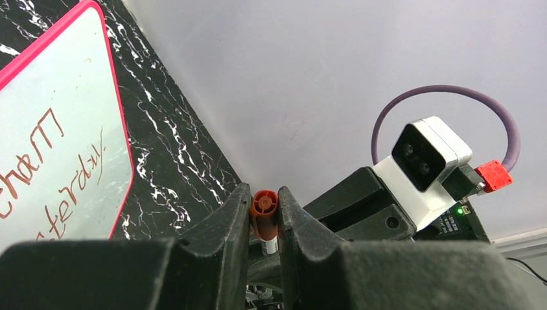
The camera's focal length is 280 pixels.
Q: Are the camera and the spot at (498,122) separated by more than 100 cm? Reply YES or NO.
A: NO
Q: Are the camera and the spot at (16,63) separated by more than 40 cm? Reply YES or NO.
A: NO
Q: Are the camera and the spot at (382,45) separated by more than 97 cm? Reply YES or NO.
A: NO
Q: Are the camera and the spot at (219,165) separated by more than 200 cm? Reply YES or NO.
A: NO
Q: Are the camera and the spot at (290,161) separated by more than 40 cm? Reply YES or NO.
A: YES
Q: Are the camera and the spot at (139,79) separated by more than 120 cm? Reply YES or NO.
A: NO
